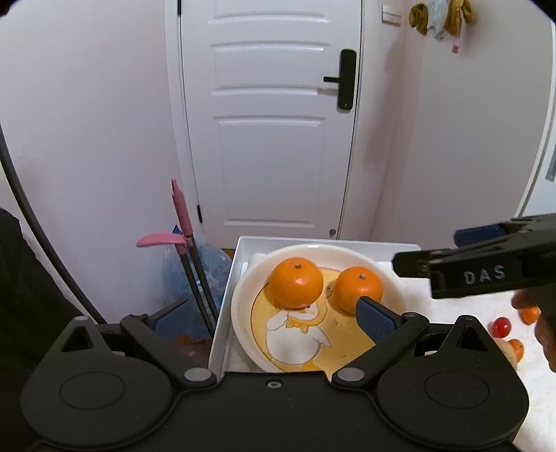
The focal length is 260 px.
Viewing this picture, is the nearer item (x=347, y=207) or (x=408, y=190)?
(x=408, y=190)

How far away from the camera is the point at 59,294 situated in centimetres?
34.8

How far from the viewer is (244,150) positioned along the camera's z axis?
111.2cm

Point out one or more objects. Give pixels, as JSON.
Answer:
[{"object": "small orange fruit", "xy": [530, 315]}]

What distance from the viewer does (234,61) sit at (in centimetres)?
85.9

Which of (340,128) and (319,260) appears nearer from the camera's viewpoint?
(319,260)

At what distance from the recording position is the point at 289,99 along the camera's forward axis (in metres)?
0.957

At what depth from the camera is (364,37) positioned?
753mm

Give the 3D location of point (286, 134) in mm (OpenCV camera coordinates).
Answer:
(48, -464, 1058)

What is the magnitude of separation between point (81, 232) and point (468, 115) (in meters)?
1.052

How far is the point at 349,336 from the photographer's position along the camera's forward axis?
26.0 centimetres

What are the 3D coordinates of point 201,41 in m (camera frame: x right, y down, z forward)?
(-0.304, -0.823, 0.797)

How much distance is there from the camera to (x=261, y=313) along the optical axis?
0.921ft

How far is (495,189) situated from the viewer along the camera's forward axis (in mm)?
423

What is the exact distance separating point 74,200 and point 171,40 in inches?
31.16

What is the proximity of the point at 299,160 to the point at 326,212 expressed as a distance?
31.6 cm

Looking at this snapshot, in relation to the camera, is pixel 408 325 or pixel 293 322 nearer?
pixel 408 325

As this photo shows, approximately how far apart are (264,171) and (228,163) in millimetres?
169
